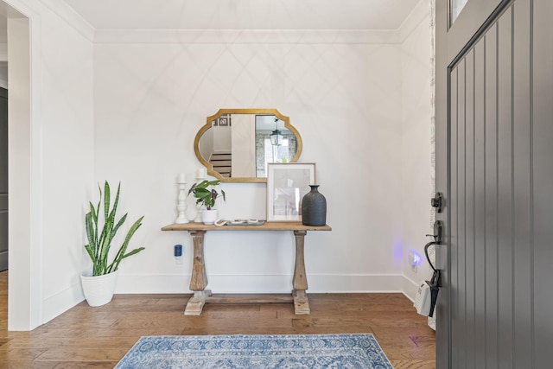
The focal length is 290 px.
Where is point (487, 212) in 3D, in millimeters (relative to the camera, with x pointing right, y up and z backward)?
(573, -75, -793)

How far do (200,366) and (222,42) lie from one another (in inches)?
105

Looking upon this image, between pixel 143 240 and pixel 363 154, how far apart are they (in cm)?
229

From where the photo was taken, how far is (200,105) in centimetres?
283

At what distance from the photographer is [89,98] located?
2.77 metres

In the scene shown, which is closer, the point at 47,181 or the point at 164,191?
the point at 47,181

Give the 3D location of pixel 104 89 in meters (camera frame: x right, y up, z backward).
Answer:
(-1.66, 0.92, -2.83)

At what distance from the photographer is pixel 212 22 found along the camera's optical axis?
2.68 metres

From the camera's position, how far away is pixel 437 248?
111 centimetres

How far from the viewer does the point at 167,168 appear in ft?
9.30

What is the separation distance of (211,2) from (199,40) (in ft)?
1.63

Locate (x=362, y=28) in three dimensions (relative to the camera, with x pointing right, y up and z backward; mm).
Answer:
(814, 1481, -2771)

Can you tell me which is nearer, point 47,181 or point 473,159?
point 473,159

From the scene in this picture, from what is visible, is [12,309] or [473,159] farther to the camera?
[12,309]

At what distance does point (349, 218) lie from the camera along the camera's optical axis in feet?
9.36

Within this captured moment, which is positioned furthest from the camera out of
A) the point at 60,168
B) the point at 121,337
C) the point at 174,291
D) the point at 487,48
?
the point at 174,291

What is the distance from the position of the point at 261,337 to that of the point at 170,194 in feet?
5.12

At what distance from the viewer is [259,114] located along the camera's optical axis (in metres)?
2.82

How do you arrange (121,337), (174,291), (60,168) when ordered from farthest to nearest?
(174,291)
(60,168)
(121,337)

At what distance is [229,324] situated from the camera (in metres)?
2.22

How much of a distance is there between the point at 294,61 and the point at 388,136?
1.17 m

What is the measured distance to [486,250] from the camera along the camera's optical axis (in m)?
0.79

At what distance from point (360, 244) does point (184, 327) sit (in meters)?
1.72
